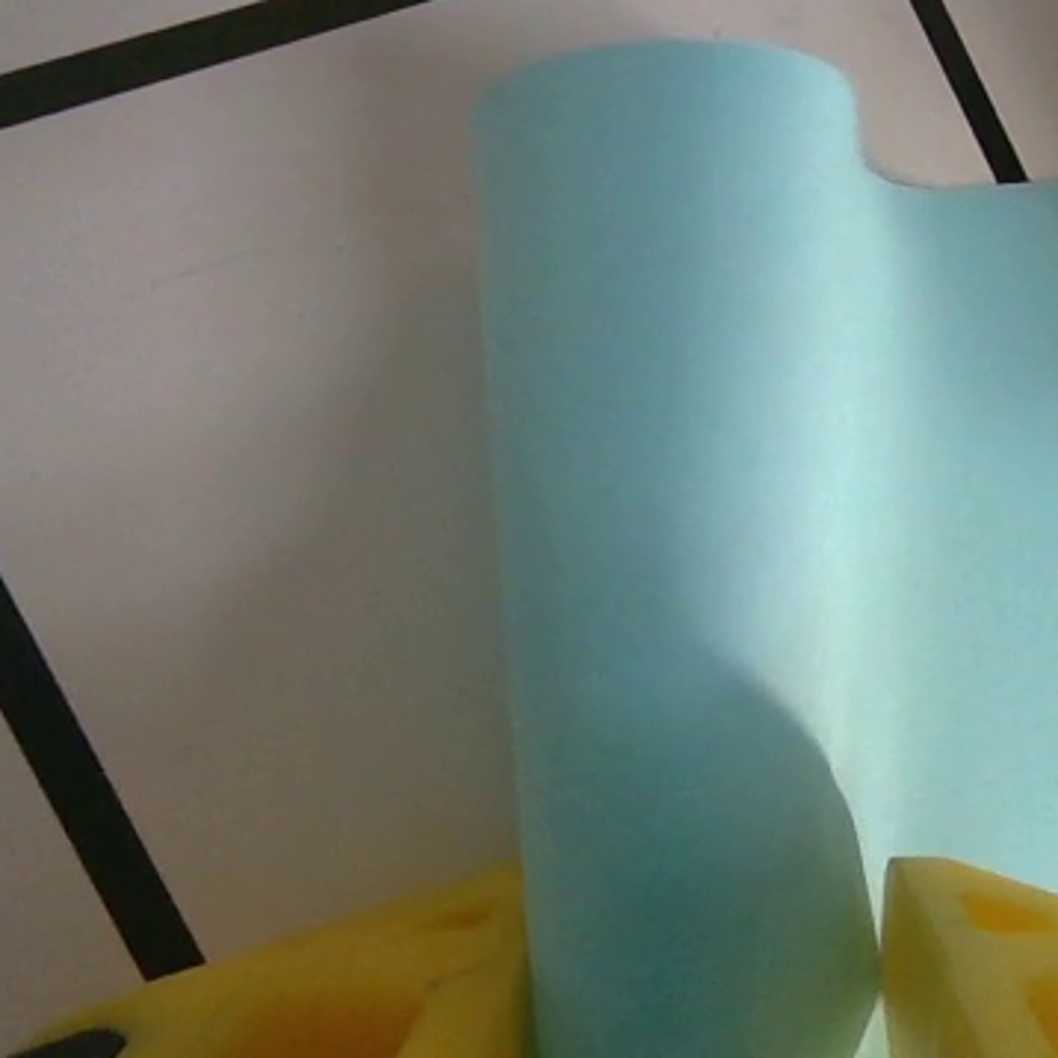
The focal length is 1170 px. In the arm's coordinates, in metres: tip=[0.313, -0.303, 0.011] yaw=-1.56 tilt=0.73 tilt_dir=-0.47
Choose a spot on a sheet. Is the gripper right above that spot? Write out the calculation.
Sheet: pixel (891, 512)
Going straight down, the gripper lands at: (724, 914)
Offset right in the picture ≈ 0.018 m
Offset up in the picture ≈ 0.034 m
Picture right, in the arm's axes = (cos(yaw), sin(yaw)) = (cos(-1.56), sin(-1.56)) = (0.011, -1.000)
Picture up, in the arm's axes = (-sin(yaw), cos(yaw)) = (1.000, 0.011)
Move = offset right · picture right + offset up · picture up = 0.018 · (0.011, -1.000) + 0.034 · (1.000, 0.011) = (0.034, -0.018) m
Target = tip + move = (0.313, -0.303) + (0.034, -0.018) = (0.347, -0.321) m
Length of the move = √(0.034² + (-0.018)²) = 0.038 m
Lined up (within 0.02 m)? 0.038 ≥ 0.02, so no
